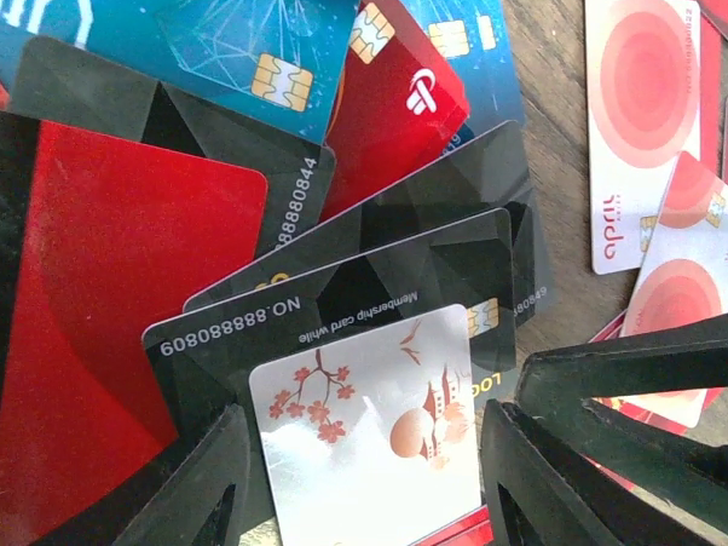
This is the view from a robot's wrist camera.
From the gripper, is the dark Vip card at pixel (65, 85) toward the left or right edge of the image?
Left.

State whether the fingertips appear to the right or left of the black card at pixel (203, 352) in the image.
Right.

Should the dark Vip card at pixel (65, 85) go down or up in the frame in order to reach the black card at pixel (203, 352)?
Down.

